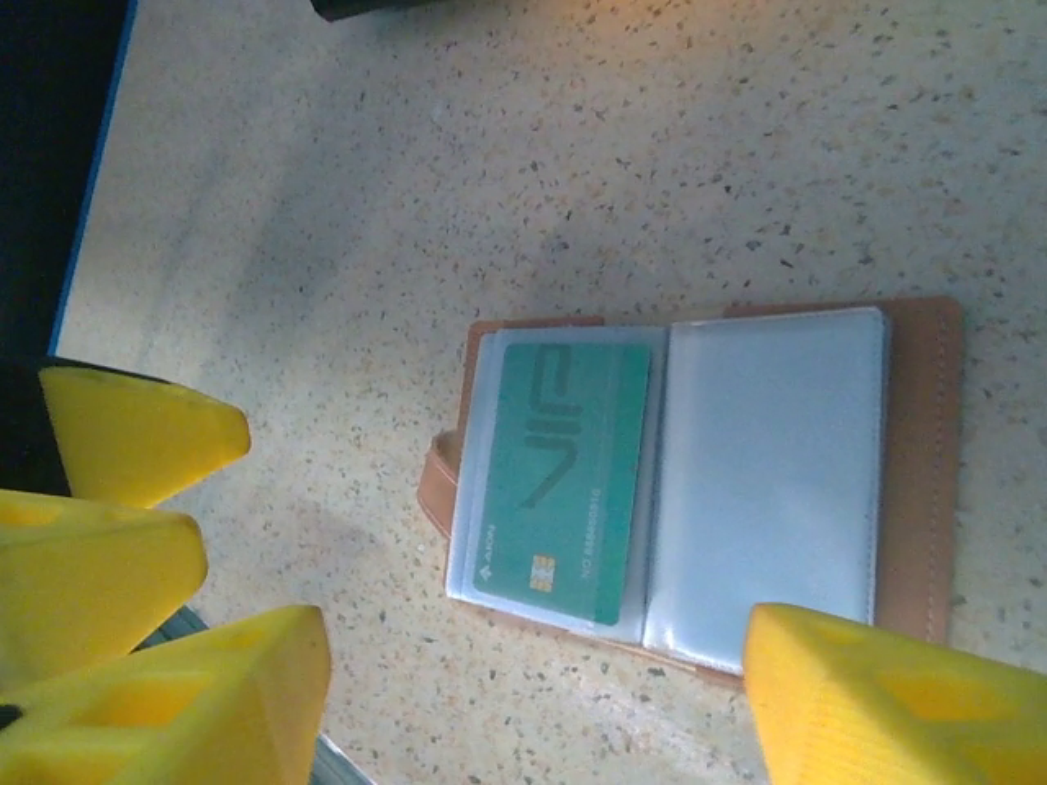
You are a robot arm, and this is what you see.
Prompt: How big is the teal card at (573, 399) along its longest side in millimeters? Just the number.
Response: 85

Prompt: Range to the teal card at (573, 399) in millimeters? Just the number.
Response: 208

